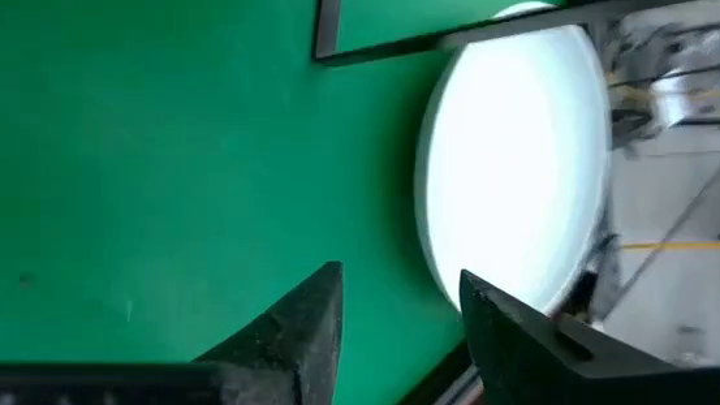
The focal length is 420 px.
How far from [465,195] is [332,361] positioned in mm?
178

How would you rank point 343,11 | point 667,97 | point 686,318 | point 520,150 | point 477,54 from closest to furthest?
point 343,11, point 477,54, point 520,150, point 667,97, point 686,318

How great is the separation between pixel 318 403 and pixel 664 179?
346.0cm

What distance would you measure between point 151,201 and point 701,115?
318.8cm

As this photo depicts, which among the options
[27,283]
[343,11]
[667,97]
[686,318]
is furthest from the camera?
[686,318]

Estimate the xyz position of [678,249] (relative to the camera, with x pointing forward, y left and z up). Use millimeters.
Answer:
(3137, -2366, -348)

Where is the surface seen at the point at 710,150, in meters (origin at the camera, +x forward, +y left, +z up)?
(3.137, -2.593, 0.386)

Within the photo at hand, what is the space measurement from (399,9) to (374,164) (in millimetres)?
76

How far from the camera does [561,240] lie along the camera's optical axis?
0.315 metres

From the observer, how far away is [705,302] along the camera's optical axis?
3581 mm

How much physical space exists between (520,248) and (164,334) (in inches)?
9.06

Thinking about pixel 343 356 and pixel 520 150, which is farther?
pixel 520 150

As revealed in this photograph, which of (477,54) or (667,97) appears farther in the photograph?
(667,97)

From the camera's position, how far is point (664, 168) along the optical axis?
9.275 ft

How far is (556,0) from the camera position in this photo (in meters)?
0.293

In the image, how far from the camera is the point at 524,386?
0.236ft

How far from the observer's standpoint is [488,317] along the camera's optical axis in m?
0.085

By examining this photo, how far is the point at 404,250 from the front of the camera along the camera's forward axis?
0.225 meters

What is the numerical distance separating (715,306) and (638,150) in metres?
2.260

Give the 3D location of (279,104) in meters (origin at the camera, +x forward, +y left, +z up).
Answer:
(0.169, 0.032, 0.039)

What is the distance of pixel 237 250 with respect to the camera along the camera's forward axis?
0.541 ft

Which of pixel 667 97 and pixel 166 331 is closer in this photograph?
pixel 166 331

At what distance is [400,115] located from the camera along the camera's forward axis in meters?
0.213
